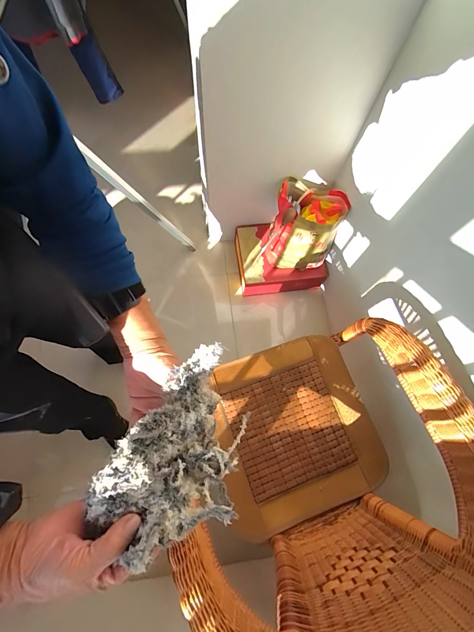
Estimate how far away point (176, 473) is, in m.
0.29
